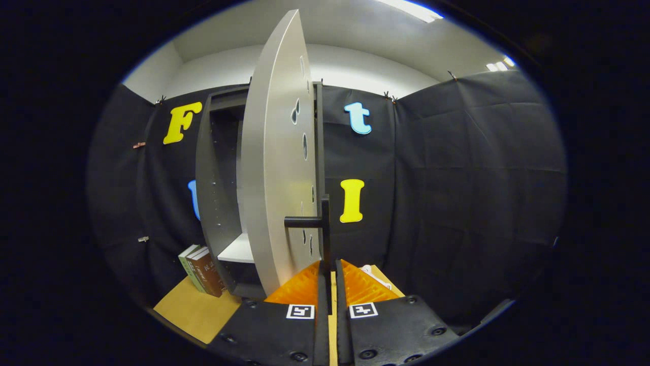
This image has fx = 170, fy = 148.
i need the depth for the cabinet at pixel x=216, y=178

Close to 46.6 centimeters.

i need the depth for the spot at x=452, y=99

Close to 62.8 centimeters.

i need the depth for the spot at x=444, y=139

Close to 73.8 centimeters.

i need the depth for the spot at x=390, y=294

Close to 7.5 centimeters.

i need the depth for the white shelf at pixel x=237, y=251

Close to 48.4 centimeters.

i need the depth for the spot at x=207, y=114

Close to 37.0 centimeters.

